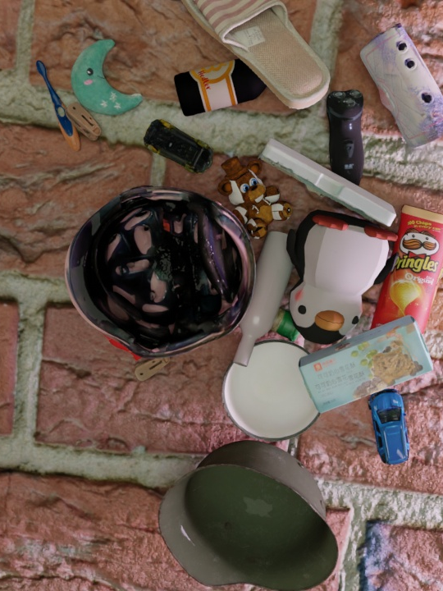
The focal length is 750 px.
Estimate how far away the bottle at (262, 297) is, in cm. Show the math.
Edges: (283, 232), (244, 365)
Physical size ≈ 19.9 cm
Size in the image = √((283 − 244)² + (365 − 232)²) = 139 px
Depth = focal length × physical size / size in the image = 750 × 19.9 / 139 = 107.4 cm
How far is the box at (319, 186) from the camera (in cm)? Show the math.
Edges: (263, 149), (393, 221)
Physical size ≈ 20.6 cm
Size in the image = √((393 − 263)² + (221 − 149)²) = 149 px
Depth = focal length × physical size / size in the image = 750 × 20.6 / 149 = 103.7 cm
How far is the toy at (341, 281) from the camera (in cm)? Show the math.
Edges: (327, 210), (327, 344)
Physical size ≈ 19.1 cm
Size in the image = 344 − 210 = 134 px
Depth = focal length × physical size / size in the image = 750 × 19.1 / 134 = 106.9 cm
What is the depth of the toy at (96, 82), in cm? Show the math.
Edges: (87, 46), (121, 114)
Physical size ≈ 10.7 cm
Size in the image = √((121 − 87)² + (114 − 46)²) = 76 px
Depth = focal length × physical size / size in the image = 750 × 10.7 / 76 = 105.6 cm
